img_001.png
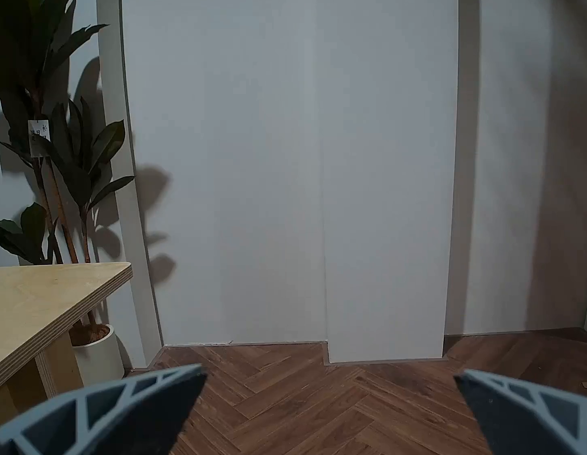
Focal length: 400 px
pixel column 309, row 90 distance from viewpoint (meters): 1.60
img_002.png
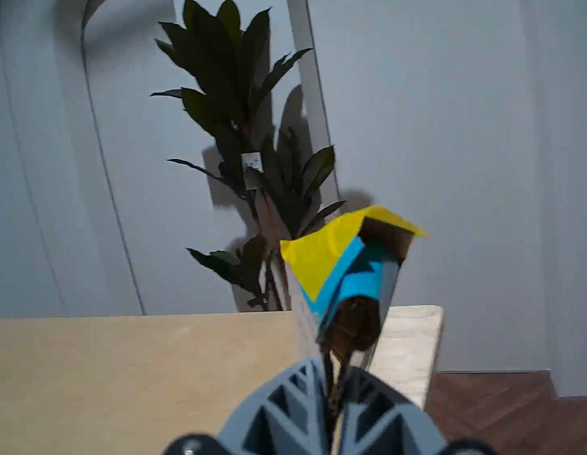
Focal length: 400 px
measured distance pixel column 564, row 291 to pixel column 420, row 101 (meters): 0.86
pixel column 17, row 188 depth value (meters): 2.12
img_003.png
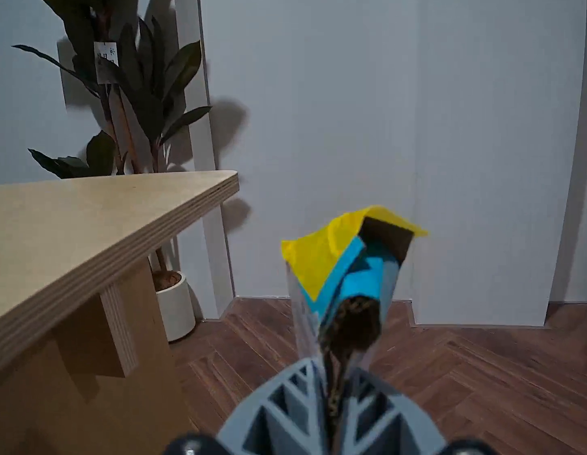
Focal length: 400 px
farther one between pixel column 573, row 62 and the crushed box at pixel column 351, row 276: pixel column 573, row 62
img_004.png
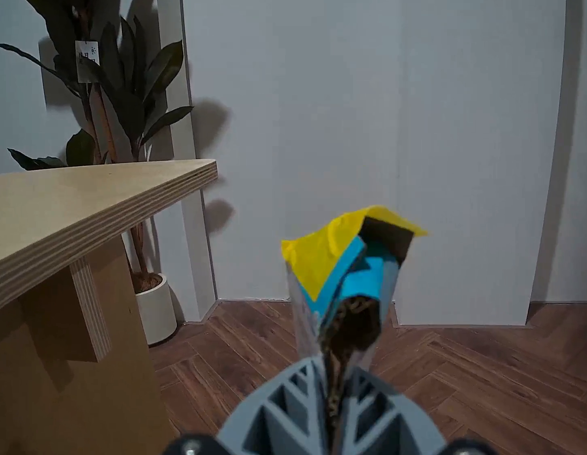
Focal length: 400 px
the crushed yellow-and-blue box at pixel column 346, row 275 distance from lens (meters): 0.08
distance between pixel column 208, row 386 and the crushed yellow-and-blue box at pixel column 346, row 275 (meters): 1.25
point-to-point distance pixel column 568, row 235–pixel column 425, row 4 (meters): 1.04
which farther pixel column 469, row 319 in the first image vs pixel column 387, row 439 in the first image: pixel column 469, row 319 in the first image
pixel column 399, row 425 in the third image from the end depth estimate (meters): 0.08
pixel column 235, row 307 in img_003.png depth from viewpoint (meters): 1.70
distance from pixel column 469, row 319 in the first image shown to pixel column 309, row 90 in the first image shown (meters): 1.25
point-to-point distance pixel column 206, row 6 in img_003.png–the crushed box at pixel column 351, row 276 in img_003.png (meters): 1.64
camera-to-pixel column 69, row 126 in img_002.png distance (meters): 2.01
